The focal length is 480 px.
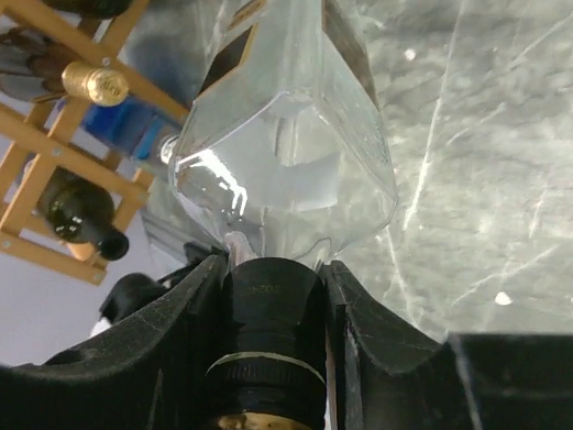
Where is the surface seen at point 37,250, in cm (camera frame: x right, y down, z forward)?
(-26.0, 3.7, 50.1)

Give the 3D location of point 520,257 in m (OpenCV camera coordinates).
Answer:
(0.135, 0.025, 0.272)

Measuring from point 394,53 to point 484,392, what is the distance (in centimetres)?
28.7

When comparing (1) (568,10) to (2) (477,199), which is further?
(2) (477,199)

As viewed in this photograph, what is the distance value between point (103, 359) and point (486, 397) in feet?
0.183

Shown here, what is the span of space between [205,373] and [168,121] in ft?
1.475

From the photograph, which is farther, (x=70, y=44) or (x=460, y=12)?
(x=70, y=44)

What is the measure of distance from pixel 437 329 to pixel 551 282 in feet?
0.350

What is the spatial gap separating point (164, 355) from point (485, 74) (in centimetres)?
23.3

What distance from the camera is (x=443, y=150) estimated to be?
28.8 cm

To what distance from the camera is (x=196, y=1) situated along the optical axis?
46.2 centimetres

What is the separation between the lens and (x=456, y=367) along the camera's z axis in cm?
3.8

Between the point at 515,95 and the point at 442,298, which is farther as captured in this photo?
the point at 442,298

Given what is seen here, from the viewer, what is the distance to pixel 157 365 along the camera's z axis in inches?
2.98

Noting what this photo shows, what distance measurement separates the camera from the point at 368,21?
0.982 feet

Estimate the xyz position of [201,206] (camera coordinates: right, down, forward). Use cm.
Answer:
(-2.8, -0.3, 15.8)

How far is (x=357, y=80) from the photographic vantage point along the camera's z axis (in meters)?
0.187

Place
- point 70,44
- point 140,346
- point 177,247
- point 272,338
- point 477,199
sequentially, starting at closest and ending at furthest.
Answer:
point 140,346 → point 272,338 → point 477,199 → point 70,44 → point 177,247

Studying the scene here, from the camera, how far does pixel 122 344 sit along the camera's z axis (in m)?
0.079

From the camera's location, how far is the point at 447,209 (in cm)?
30.3

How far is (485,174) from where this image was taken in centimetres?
27.1

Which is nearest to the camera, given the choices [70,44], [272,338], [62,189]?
[272,338]

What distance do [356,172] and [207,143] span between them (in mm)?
50
